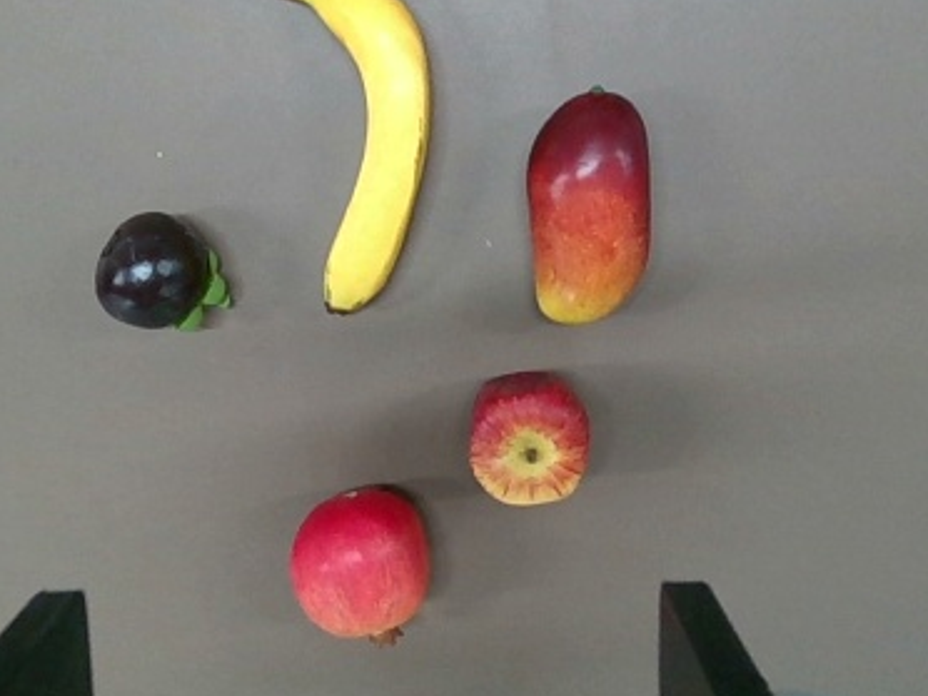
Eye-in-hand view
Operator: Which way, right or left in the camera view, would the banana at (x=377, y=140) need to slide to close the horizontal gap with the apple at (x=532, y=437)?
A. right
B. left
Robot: A. right
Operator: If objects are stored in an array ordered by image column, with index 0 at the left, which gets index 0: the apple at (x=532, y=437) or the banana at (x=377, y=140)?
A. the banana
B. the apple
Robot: A. the banana
